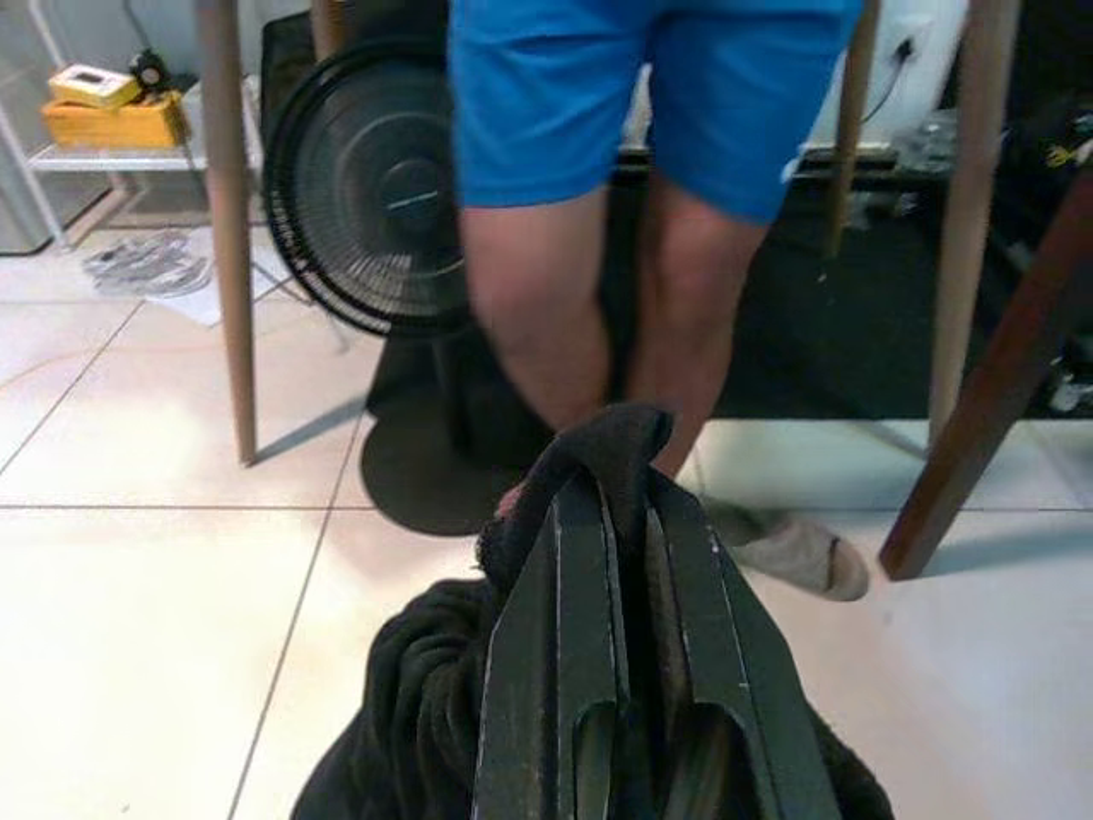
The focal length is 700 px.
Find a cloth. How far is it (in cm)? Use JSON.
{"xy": [543, 69], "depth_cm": 48.5}
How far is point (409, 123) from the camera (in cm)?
74.4
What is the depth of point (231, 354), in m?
0.95
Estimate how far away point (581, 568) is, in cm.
7.7
